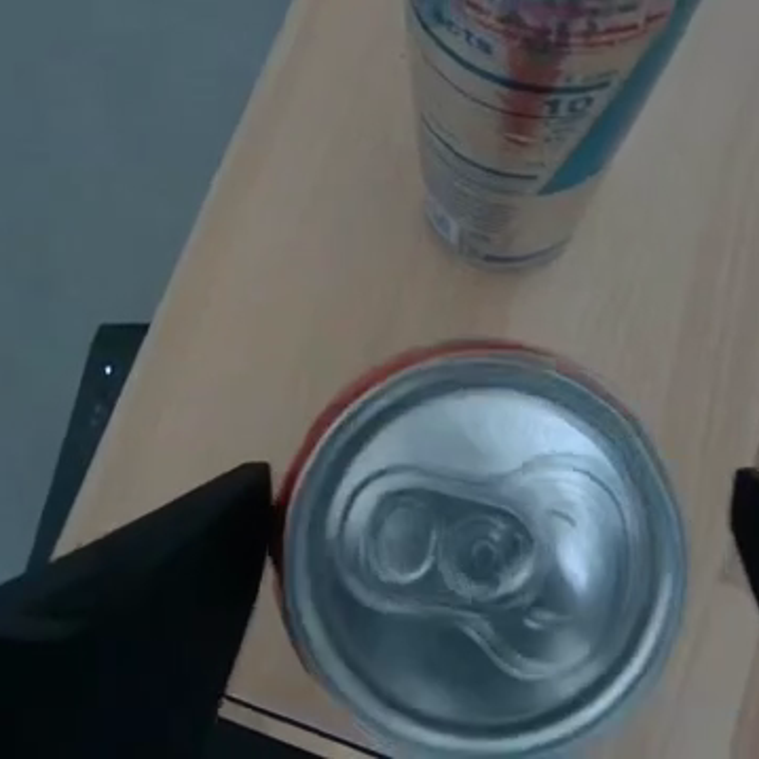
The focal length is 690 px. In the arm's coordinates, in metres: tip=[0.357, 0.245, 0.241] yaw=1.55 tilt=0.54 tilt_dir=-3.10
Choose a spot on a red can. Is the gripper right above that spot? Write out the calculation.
Red can: at (487, 552)
Going straight down, the gripper lands at: (522, 505)
Offset right in the picture ≈ -0.006 m
Offset up in the picture ≈ -0.007 m
Picture right, in the arm's axes = (cos(yaw), sin(yaw)) = (cos(1.55), sin(1.55)) = (0.021, 1.000)
Picture up, in the arm's axes = (-sin(yaw), cos(yaw)) = (-1.000, 0.021)
Move = offset right * picture right + offset up * picture up = -0.006 * (0.021, 1.000) + (-0.007) * (-1.000, 0.021) = (0.007, -0.006) m
Goal = tip + move = (0.357, 0.245) + (0.007, -0.006) = (0.364, 0.239) m
Length of the move = sqrt(0.007^2 + (-0.006)^2) = 0.009 m
Lined up (within 0.02 m)? 0.009 < 0.02, so yes
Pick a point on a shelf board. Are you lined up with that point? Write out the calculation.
Shelf board: at (732, 273)
Going straight down, the gripper lands at: (522, 505)
Offset right in the picture ≈ 0.074 m
Offset up in the picture ≈ 0.077 m
Picture right, in the arm's axes = (cos(yaw), sin(yaw)) = (cos(1.55), sin(1.55)) = (0.021, 1.000)
Picture up, in the arm's axes = (-sin(yaw), cos(yaw)) = (-1.000, 0.021)
Move = offset right * picture right + offset up * picture up = 0.074 * (0.021, 1.000) + 0.077 * (-1.000, 0.021) = (-0.075, 0.076) m
Goal = tip + move = (0.357, 0.245) + (-0.075, 0.076) = (0.282, 0.321) m
Length of the move = sqrt((-0.075)^2 + 0.076^2) = 0.107 m
Lined up (within 0.02 m)? 0.107 >= 0.02, so no
